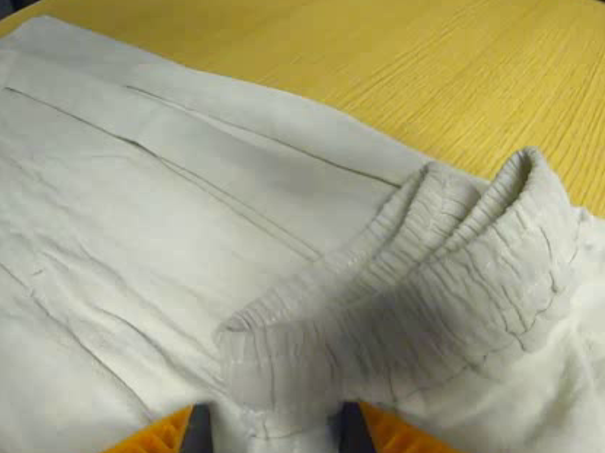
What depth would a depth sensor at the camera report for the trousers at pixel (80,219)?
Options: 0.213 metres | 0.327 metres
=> 0.213 metres
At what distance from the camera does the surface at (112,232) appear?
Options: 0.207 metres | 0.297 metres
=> 0.207 metres
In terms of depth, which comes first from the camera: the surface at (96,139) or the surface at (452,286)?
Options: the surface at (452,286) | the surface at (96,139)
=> the surface at (452,286)
